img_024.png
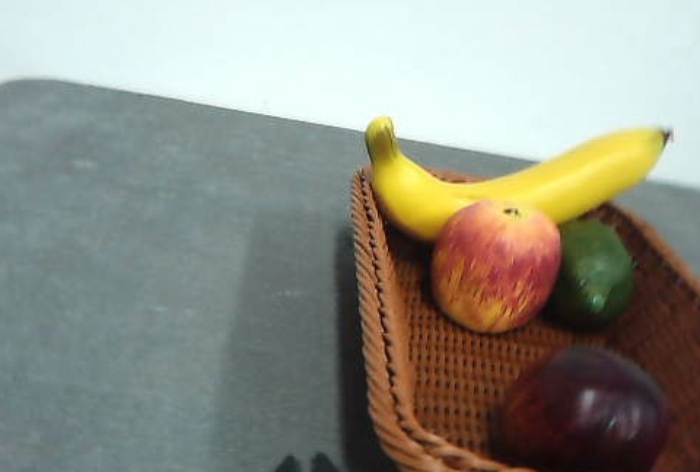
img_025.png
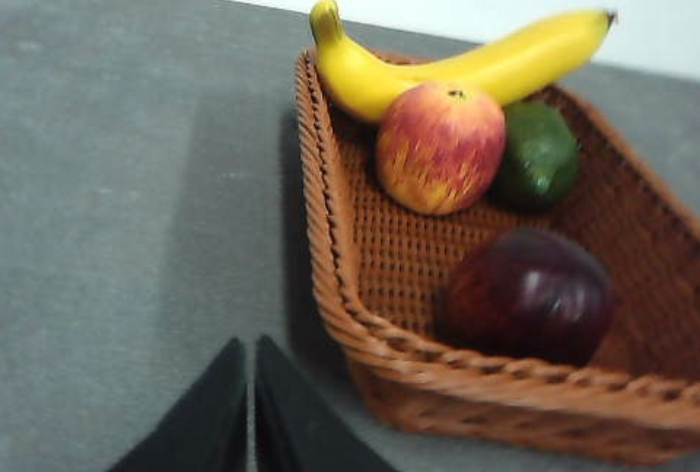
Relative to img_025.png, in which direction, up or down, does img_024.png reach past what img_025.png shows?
up

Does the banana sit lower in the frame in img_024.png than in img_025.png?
yes

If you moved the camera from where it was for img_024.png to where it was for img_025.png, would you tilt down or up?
down

